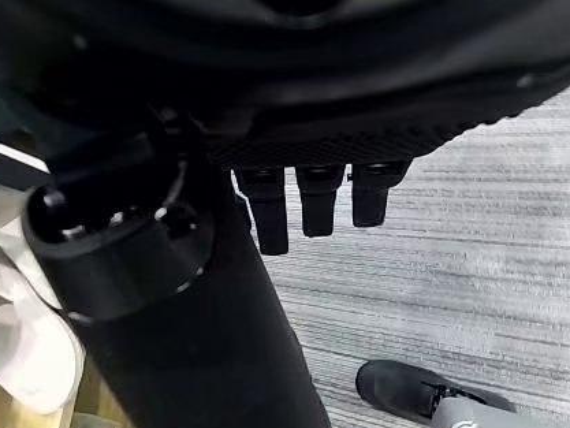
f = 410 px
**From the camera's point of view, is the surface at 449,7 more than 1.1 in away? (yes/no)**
yes

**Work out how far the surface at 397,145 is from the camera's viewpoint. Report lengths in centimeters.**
Depth: 7.1 cm.

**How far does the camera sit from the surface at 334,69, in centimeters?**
I'd estimate 5.0 cm.

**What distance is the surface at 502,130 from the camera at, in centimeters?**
Depth: 61.1 cm.

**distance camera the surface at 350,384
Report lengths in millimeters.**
Its depth is about 570 mm.

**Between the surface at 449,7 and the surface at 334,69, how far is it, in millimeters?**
The distance is about 13 mm.

